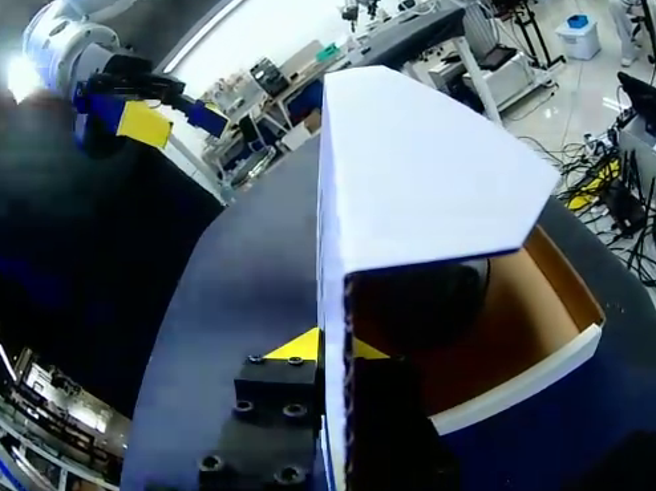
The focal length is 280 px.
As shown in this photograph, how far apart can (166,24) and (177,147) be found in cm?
218.5

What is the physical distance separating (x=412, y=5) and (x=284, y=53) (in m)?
2.172

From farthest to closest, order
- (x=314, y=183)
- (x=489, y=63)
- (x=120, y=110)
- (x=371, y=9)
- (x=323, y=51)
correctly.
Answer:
1. (x=323, y=51)
2. (x=489, y=63)
3. (x=371, y=9)
4. (x=314, y=183)
5. (x=120, y=110)

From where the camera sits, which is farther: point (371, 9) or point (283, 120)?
point (283, 120)

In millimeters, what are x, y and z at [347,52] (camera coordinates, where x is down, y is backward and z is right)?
(-938, -1130, 94)

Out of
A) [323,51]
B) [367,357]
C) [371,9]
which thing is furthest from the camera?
[323,51]

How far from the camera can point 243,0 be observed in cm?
309.9

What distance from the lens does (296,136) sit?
389.3cm

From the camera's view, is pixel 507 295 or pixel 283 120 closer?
pixel 507 295

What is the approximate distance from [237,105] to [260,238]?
4793mm

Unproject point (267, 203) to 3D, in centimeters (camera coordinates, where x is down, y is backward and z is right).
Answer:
(-8.2, -54.4, -12.0)

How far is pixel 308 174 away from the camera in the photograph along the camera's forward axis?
496 mm

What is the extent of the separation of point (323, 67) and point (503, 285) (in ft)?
14.255

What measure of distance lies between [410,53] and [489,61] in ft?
2.216

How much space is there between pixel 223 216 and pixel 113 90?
594 millimetres

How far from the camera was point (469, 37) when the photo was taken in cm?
120.2

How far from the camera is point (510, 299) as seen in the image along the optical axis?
136mm

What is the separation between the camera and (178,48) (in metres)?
3.349

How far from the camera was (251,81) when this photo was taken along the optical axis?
403.0 centimetres

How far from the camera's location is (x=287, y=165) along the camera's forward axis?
0.637 metres

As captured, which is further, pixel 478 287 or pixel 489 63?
pixel 489 63

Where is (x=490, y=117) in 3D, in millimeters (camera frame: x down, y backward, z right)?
(-719, -1283, 930)

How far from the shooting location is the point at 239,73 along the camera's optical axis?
3.939m
